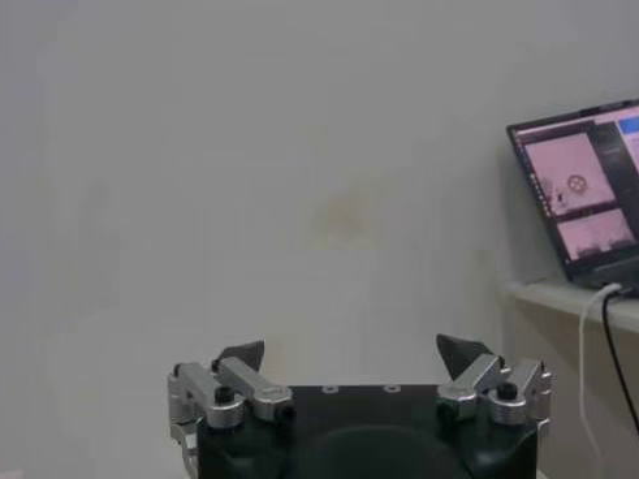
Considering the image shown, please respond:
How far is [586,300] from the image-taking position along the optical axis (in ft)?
1.74

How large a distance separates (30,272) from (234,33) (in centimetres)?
44.4

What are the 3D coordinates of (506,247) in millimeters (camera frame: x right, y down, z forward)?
(314, 14, 708)

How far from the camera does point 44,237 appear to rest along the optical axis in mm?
596

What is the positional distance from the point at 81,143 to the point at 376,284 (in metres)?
0.47

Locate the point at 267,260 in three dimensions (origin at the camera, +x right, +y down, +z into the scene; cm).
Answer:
(-7.7, 3.2, 64.4)

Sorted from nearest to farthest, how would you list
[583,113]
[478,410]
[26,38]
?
[478,410] < [26,38] < [583,113]

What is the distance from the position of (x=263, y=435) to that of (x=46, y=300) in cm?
58.0

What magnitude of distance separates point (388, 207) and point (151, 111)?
1.233 ft

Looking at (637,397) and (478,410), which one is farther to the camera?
(637,397)

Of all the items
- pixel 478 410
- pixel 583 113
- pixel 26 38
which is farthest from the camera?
pixel 583 113

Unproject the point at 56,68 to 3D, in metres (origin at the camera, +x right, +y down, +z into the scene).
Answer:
(-0.360, -0.235, 0.597)

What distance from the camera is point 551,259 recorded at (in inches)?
28.38

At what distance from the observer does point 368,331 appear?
2.200ft

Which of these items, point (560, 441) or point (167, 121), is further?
point (560, 441)

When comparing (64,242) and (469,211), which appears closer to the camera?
(64,242)

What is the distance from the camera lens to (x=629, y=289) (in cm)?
48.9

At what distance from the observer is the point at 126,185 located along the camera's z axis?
2.008 feet

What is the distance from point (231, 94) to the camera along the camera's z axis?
635 millimetres

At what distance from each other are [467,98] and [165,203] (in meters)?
0.50

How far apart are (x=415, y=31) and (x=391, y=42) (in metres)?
0.05

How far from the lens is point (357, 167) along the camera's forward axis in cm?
66.6

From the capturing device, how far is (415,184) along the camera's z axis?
2.237ft
